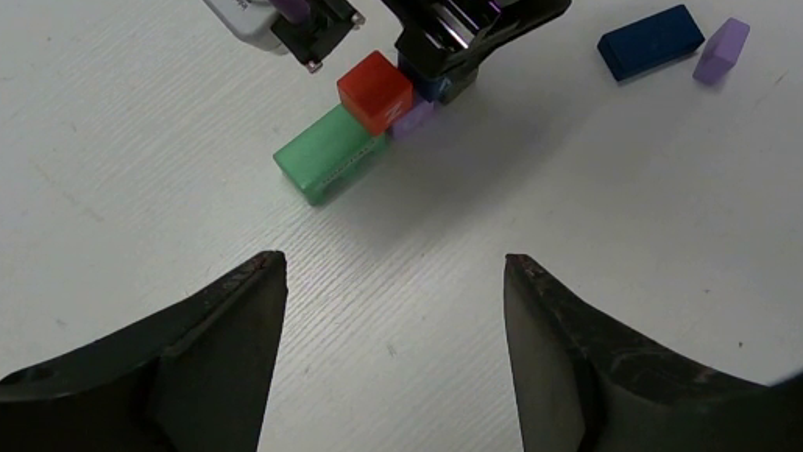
If the red block seen at column 374, row 91 drifted to the right in the image, would it gain clearance from the small purple block seen at column 722, row 52?
Answer: no
A person stands across from the camera looking straight at it. To that person, is the red block seen at column 374, row 91 on the left or right side of the small purple block seen at column 722, row 52?
Answer: right
